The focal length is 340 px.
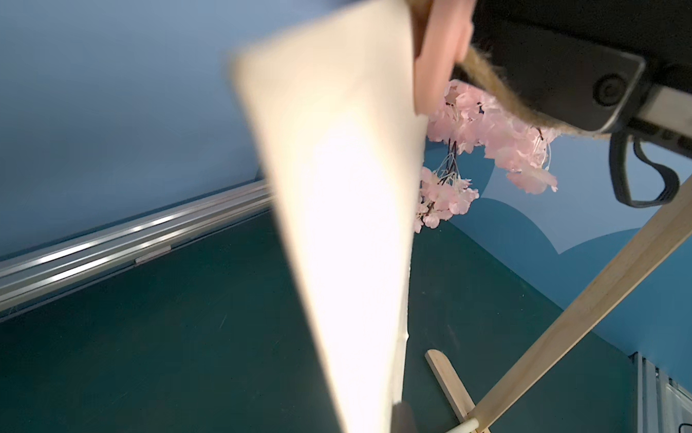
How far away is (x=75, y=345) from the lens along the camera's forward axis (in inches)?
15.94

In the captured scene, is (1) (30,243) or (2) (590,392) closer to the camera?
(1) (30,243)

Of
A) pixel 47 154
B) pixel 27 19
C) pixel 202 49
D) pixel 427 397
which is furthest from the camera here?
pixel 427 397

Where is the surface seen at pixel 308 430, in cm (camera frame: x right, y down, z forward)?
(-3.9, 22.8, 40.8)

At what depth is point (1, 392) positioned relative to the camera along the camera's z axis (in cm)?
36.0

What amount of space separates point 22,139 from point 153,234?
0.145 metres

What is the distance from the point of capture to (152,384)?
40.0cm

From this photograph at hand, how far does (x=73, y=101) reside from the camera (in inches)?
14.03

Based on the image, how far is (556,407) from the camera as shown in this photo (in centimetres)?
53.1

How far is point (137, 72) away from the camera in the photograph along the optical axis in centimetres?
38.1

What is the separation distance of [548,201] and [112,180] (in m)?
0.745

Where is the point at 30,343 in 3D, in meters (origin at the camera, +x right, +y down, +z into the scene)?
(-0.315, 0.119, 0.395)

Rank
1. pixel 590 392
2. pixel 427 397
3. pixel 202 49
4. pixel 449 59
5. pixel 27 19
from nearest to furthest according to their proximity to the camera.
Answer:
1. pixel 449 59
2. pixel 27 19
3. pixel 202 49
4. pixel 427 397
5. pixel 590 392

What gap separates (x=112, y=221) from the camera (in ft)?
1.511

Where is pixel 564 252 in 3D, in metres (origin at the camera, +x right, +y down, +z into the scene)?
(0.482, 0.075, 0.701)

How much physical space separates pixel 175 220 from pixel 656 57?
0.493 m

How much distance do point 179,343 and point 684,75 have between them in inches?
19.11

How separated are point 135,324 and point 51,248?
11.3 cm

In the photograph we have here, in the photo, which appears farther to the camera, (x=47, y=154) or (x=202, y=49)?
(x=202, y=49)

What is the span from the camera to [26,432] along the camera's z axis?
34.6cm

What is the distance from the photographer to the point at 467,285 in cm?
66.4

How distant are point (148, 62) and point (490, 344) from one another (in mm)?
609

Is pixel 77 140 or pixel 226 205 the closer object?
pixel 77 140
